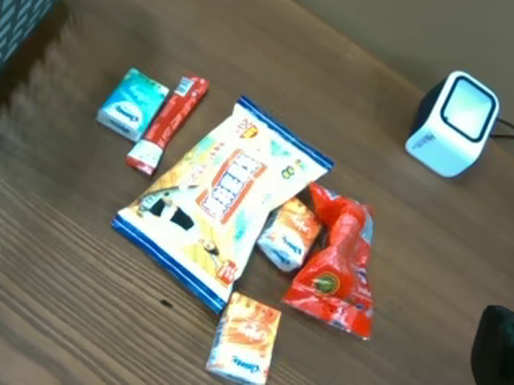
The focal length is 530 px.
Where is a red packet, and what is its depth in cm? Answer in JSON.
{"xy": [331, 294], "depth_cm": 54.9}
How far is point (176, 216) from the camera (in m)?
0.536
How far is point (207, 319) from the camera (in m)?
0.520
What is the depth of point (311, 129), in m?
0.699
